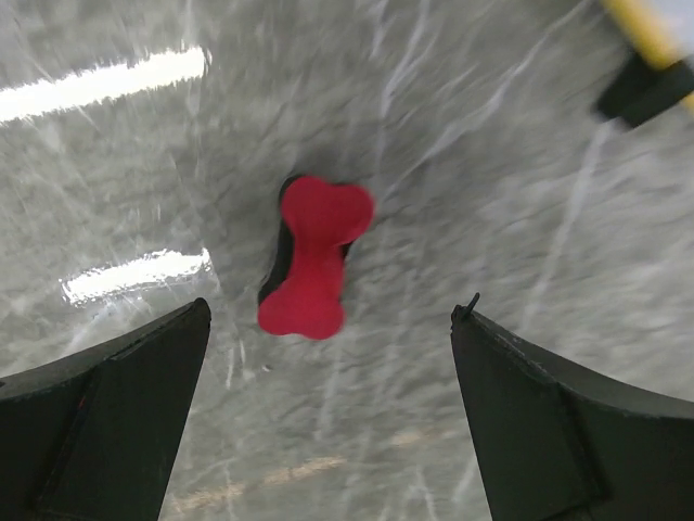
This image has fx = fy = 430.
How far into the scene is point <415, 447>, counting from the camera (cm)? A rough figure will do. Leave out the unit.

26

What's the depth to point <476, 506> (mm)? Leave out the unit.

296

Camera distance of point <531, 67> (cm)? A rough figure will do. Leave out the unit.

18

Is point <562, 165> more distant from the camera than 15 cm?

yep

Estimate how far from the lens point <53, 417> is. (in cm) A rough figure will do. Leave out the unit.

7

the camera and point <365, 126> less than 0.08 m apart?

nope

